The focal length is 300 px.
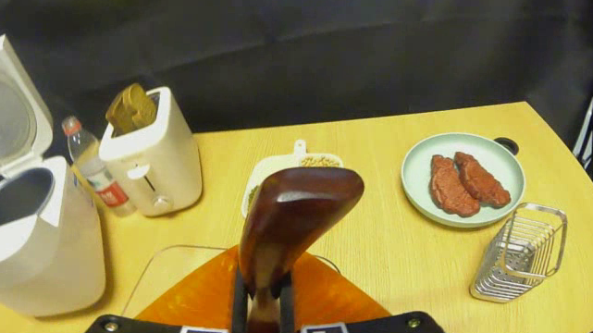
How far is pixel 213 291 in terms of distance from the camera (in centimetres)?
10.1

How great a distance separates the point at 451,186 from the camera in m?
0.398

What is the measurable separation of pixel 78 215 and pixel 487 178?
0.584 m

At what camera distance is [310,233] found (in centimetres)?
8.2

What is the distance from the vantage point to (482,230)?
1.127 ft

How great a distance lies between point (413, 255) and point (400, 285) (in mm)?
49

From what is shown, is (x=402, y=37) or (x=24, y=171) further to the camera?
(x=402, y=37)

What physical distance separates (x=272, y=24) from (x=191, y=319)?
0.600 metres

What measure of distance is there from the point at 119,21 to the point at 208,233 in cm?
54.7

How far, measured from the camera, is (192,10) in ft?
1.675

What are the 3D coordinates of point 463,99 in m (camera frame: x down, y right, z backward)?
(-0.171, 0.423, -0.649)

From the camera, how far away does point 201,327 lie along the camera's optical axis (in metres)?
0.073

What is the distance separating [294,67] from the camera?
0.610 m

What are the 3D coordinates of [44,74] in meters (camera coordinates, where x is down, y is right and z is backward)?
(-0.255, -0.675, -0.554)

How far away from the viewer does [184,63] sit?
59.2 centimetres

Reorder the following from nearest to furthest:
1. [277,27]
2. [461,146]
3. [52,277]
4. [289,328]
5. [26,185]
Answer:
1. [289,328]
2. [52,277]
3. [26,185]
4. [461,146]
5. [277,27]

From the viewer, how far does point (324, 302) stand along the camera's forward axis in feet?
0.321

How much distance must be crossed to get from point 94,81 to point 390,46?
28.36 inches

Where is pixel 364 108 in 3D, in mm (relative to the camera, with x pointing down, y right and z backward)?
(-149, 163, -676)

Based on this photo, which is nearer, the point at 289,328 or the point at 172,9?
the point at 289,328

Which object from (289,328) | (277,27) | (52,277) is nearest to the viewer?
(289,328)

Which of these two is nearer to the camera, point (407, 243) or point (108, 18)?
point (407, 243)

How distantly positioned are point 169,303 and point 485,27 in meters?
0.762
